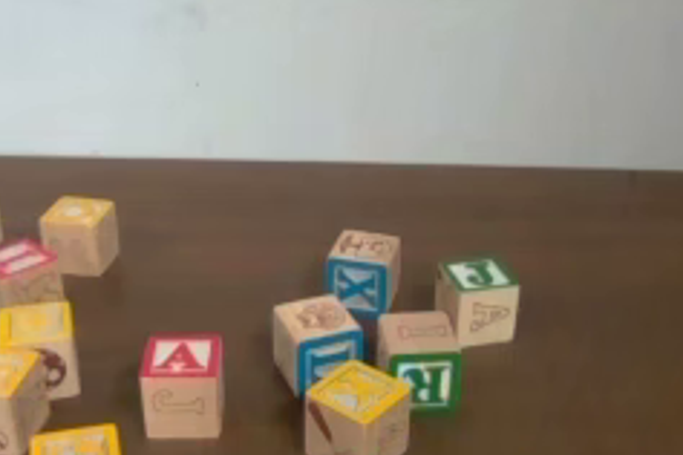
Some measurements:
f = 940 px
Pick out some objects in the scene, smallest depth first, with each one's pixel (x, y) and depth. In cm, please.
1. wooden alphabet block: [182, 384], 36.9 cm
2. wooden alphabet block: [422, 349], 38.8 cm
3. wooden alphabet block: [309, 338], 39.2 cm
4. wooden alphabet block: [479, 295], 43.5 cm
5. wooden alphabet block: [364, 266], 45.1 cm
6. wooden alphabet block: [79, 231], 48.6 cm

